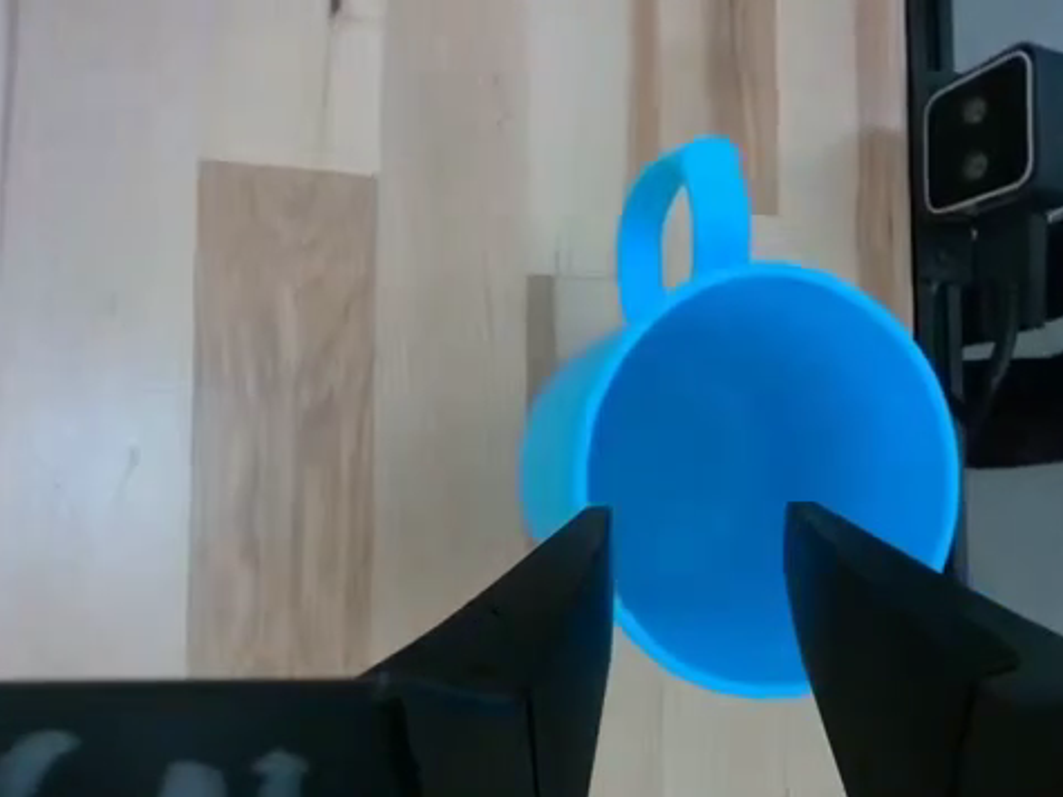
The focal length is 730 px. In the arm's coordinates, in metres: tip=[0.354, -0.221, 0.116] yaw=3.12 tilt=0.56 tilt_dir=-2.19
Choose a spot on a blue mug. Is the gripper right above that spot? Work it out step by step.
Blue mug: at (753, 401)
Where the gripper would land: (536, 512)
Gap right in the picture ≈ 0.048 m
Gap up in the picture ≈ 0.030 m
Picture right, in the arm's axes = (cos(yaw), sin(yaw)) = (cos(3.12), sin(3.12)) = (-1.000, 0.022)
Picture up, in the arm's axes = (-sin(yaw), cos(yaw)) = (-0.022, -1.000)
Move = gap right × picture right + gap up × picture up = 0.048 × (-1.000, 0.022) + 0.030 × (-0.022, -1.000) = (-0.049, -0.029) m
Goal = tip + move = (0.354, -0.221) + (-0.049, -0.029) = (0.305, -0.250) m
Length of the move = √((-0.049)² + (-0.029)²) = 0.057 m
Lined up (within 0.02 m)? 0.057 ≥ 0.02, so no
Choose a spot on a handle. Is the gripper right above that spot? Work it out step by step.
Handle: at (699, 169)
Where the gripper would land: (536, 512)
Gap right in the picture ≈ 0.015 m
Gap up in the picture ≈ 0.073 m
Picture right, in the arm's axes = (cos(yaw), sin(yaw)) = (cos(3.12), sin(3.12)) = (-1.000, 0.022)
Picture up, in the arm's axes = (-sin(yaw), cos(yaw)) = (-0.022, -1.000)
Move = gap right × picture right + gap up × picture up = 0.015 × (-1.000, 0.022) + 0.073 × (-0.022, -1.000) = (-0.017, -0.073) m
Goal = tip + move = (0.354, -0.221) + (-0.017, -0.073) = (0.337, -0.294) m
Length of the move = √((-0.017)² + (-0.073)²) = 0.075 m
Lined up (within 0.02 m)? 0.075 ≥ 0.02, so no
